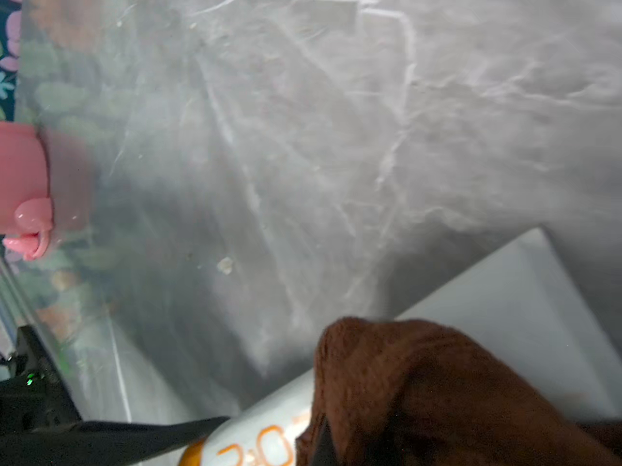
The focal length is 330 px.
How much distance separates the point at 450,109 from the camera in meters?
0.106

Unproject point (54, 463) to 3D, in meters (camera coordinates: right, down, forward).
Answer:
(-0.099, 0.084, 0.139)

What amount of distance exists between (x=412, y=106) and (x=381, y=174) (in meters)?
0.025

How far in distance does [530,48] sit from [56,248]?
44.2 centimetres

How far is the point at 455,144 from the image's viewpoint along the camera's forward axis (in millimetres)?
105

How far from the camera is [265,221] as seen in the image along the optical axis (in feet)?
0.540

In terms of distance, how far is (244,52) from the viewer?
0.569 feet

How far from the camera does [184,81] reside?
0.210 meters

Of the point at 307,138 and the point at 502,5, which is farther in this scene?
the point at 307,138

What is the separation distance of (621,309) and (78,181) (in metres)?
0.398

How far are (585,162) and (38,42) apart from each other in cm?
54.0

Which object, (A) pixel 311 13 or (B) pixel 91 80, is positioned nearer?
(A) pixel 311 13

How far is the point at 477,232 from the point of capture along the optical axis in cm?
10.1

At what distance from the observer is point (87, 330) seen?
318 millimetres

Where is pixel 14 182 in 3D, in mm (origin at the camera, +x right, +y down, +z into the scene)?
(-309, -50, 375)

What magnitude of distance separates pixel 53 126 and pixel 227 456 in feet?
1.277

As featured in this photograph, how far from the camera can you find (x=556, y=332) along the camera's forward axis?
8.8 centimetres

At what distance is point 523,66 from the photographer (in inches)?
3.61

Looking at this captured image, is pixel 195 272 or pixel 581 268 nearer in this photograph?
pixel 581 268

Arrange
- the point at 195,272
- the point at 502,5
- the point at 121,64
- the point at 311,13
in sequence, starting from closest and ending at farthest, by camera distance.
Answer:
the point at 502,5
the point at 311,13
the point at 195,272
the point at 121,64

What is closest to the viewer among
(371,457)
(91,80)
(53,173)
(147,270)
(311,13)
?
(371,457)

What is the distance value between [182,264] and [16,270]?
0.414 meters

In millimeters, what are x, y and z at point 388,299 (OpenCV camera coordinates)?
(30, 24, 122)
